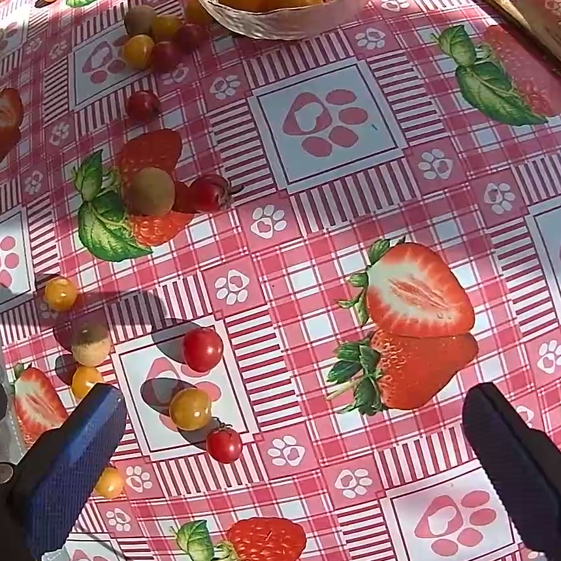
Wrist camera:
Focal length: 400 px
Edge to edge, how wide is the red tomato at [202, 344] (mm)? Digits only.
21
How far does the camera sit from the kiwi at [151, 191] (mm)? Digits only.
211
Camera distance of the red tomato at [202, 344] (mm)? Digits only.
202
